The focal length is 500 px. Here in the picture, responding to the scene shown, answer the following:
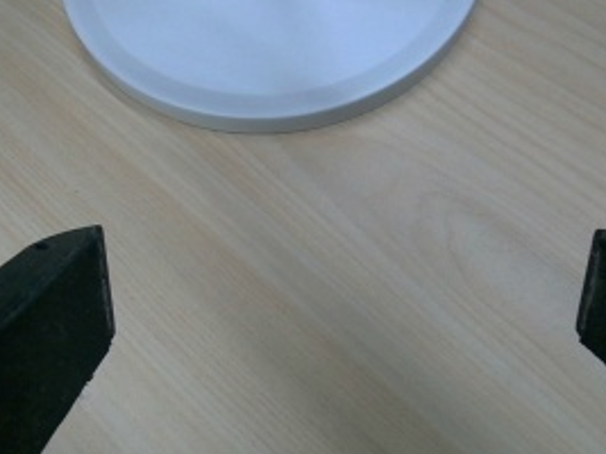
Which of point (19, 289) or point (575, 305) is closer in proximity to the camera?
point (19, 289)

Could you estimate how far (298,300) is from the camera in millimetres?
191

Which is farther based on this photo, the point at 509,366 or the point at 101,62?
the point at 101,62

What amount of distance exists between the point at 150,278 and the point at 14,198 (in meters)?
0.072

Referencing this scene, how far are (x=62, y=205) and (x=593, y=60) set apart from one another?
0.242m

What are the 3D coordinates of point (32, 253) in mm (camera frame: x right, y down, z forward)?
(-44, 4, 80)

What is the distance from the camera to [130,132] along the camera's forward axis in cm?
21.7

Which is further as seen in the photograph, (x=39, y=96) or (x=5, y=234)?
(x=39, y=96)

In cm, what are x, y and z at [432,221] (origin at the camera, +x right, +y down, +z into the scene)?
(5.2, -0.2, 19.9)

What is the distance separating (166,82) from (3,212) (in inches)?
3.47

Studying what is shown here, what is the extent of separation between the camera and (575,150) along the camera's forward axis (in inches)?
8.12

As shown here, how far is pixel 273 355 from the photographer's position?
18.5 cm

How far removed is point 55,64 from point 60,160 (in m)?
0.051

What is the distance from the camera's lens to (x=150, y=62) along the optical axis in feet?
0.710

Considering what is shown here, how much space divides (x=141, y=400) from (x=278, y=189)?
9.6cm

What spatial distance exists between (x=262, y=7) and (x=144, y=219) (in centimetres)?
11.0

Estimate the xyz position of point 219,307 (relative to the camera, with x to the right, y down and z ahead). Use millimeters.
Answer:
(-32, 31, 191)

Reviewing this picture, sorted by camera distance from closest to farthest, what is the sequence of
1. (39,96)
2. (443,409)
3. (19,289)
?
(19,289) < (443,409) < (39,96)

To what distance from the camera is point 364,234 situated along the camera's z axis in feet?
0.651

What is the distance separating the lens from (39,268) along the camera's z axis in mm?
74

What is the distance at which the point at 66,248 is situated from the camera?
8.0 centimetres

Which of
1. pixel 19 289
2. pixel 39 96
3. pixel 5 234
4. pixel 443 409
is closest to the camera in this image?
pixel 19 289

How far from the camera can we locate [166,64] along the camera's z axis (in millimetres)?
216
